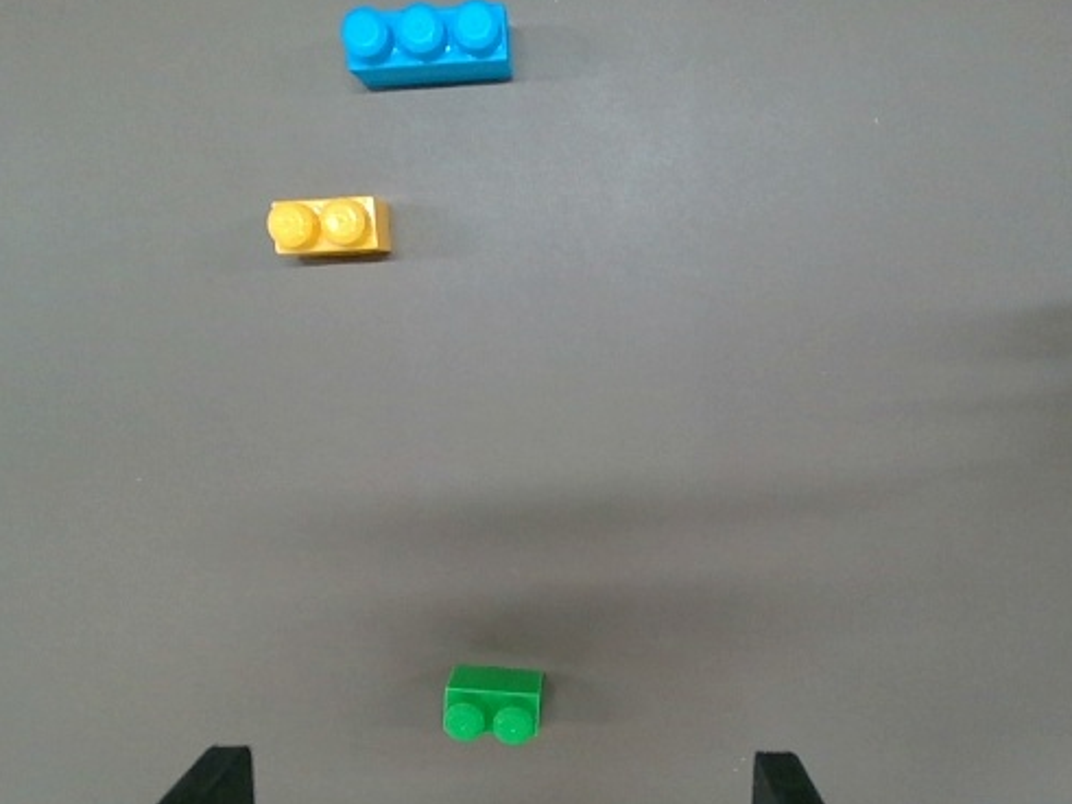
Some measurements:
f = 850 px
1. Counting pixel rows from the top of the image, which of the blue three-stud brick located at x=420, y=44 or the yellow block located at x=304, y=226 has the higher row index?
The yellow block.
2. Suppose a pointer is wrongly resting on the green brick located at x=490, y=700 instead of the yellow block located at x=304, y=226. To fix it, should it slide right or left in the picture?
Left.
3. With image x growing to the right, if the target is the yellow block located at x=304, y=226 and the gripper is at the green brick located at x=490, y=700, is the error (target x minus gripper x) positive or negative?
Negative.
